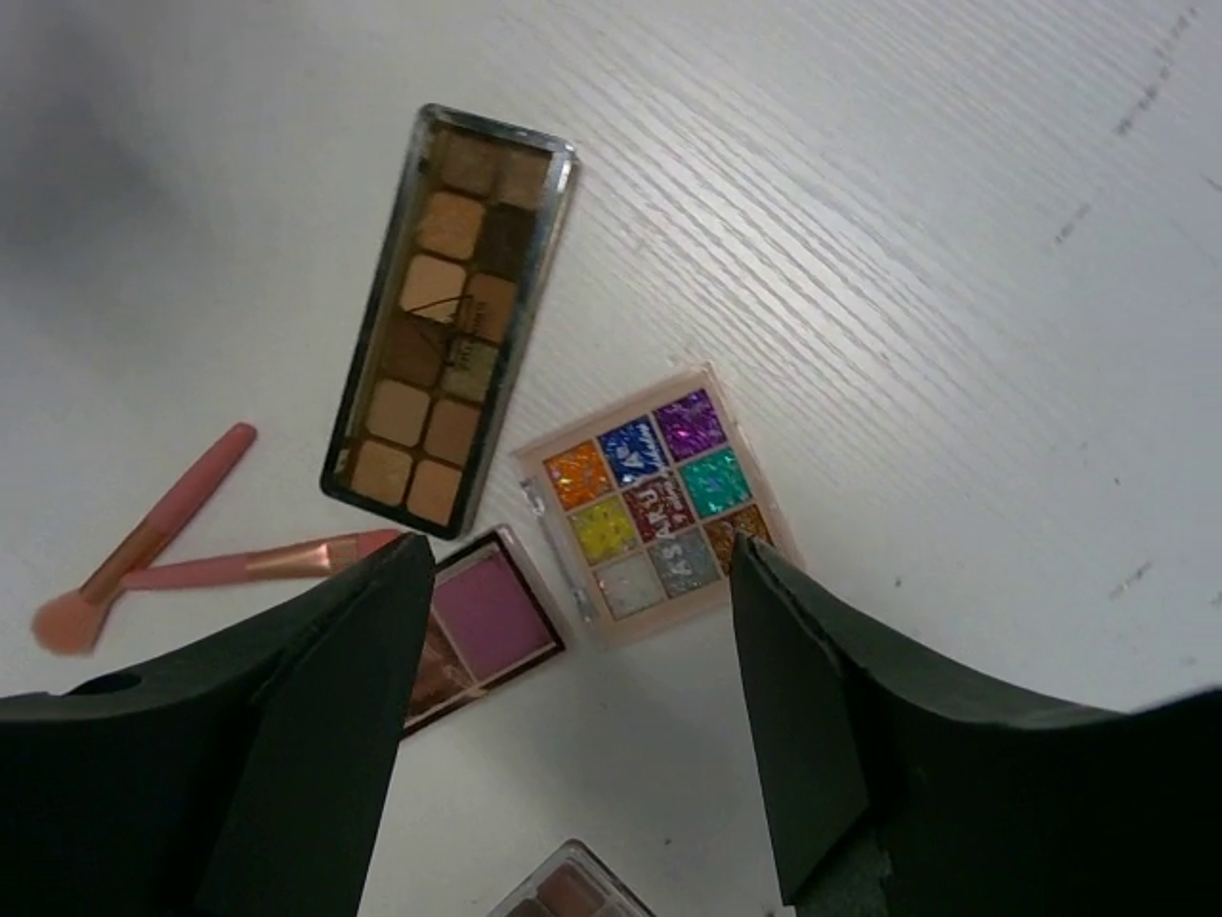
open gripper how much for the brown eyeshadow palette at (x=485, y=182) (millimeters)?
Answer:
54 mm.
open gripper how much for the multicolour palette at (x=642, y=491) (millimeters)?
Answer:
67 mm.
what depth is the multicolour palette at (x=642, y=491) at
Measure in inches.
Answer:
9.2 in.
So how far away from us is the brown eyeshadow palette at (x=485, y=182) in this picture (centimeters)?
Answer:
23.3 cm.
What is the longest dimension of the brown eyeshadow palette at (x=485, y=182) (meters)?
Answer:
0.129 m.
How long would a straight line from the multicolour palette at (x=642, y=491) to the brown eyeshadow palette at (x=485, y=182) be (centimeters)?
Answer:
10.8 cm.
